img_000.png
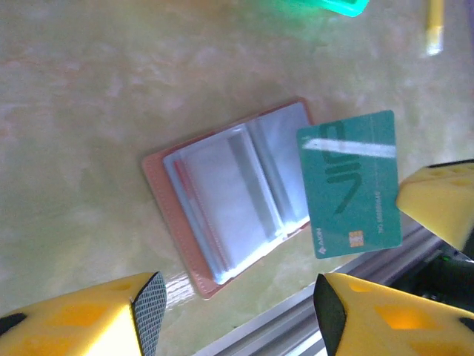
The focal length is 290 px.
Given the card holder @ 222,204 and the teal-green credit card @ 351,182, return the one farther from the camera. The card holder
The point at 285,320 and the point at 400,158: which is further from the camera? The point at 400,158
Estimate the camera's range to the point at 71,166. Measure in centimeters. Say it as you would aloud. Sixteen centimetres
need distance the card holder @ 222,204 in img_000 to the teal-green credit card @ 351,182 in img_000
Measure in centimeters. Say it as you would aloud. Nine centimetres
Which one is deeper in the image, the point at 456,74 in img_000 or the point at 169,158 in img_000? The point at 456,74 in img_000
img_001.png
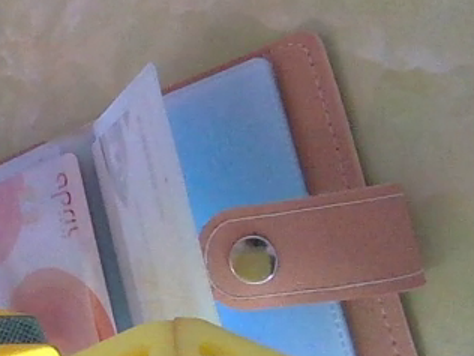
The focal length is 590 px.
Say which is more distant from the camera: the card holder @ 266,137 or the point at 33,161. The point at 33,161
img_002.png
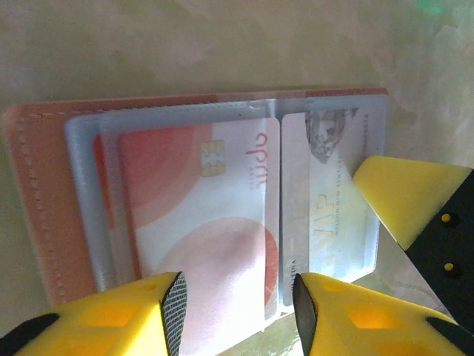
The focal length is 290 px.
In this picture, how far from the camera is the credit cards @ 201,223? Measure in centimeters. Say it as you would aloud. Ten centimetres
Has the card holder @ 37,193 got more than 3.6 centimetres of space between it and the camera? Yep
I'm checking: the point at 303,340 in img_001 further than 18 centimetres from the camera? Nope
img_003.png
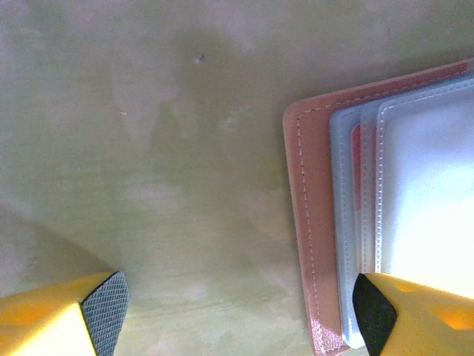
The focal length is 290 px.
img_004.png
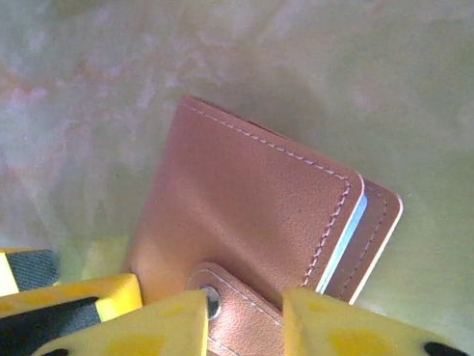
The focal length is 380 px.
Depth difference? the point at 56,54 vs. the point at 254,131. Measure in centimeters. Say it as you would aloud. Nine centimetres
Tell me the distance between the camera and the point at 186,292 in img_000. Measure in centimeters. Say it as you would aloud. Twenty centimetres
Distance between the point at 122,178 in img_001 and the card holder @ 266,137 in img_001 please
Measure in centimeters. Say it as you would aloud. Four centimetres
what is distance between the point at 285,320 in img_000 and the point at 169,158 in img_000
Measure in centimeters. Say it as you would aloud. Seventeen centimetres
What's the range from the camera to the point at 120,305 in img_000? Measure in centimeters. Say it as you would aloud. Seven centimetres
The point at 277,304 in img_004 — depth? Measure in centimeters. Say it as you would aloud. Ten centimetres
